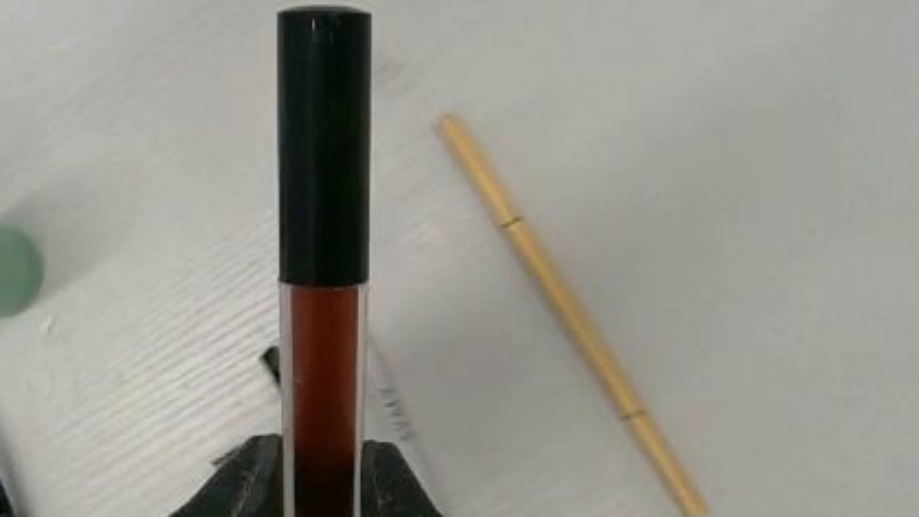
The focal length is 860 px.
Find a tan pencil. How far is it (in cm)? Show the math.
Location: (456, 133)
Edges: (446, 118), (700, 516)
Size in pixels = sqrt((700 - 446)^2 + (516 - 118)^2) = 472 px
Physical size ≈ 15.7 cm
Distance = focal length * physical size / size in pixels = 860 * 15.7 / 472 = 28.6 cm
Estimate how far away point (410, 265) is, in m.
0.290
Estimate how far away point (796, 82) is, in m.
0.283
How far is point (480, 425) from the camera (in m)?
0.290
